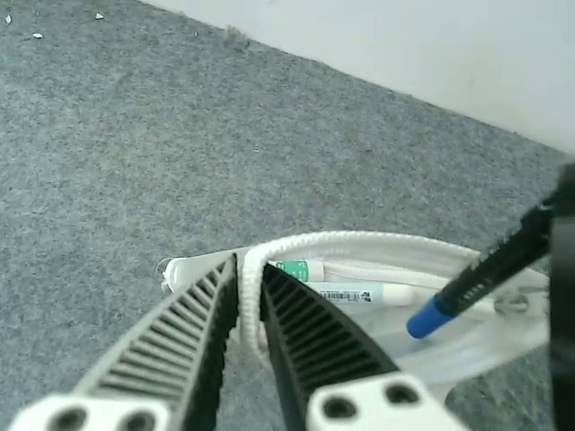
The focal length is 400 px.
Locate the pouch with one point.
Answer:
(359, 241)

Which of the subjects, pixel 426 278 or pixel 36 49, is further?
pixel 36 49

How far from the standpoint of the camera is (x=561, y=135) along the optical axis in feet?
1.356

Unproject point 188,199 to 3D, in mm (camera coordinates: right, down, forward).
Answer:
(-80, -15, 328)

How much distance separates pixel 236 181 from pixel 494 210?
22.4 centimetres

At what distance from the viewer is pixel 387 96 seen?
410mm

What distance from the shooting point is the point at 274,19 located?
1.370 ft

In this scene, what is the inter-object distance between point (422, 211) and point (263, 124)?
0.162m

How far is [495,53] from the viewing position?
386 mm

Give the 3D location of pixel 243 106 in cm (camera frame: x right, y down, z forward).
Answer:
(-4.0, -10.5, 38.0)

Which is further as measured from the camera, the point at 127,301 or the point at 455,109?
the point at 455,109

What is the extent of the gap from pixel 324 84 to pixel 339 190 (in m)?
0.126

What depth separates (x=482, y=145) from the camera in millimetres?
390

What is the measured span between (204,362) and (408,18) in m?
0.398

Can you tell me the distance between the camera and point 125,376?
0.284 feet

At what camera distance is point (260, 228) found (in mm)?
323

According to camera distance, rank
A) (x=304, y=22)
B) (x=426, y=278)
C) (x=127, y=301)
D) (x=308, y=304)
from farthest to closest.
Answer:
(x=304, y=22), (x=127, y=301), (x=426, y=278), (x=308, y=304)

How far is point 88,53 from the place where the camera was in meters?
0.389
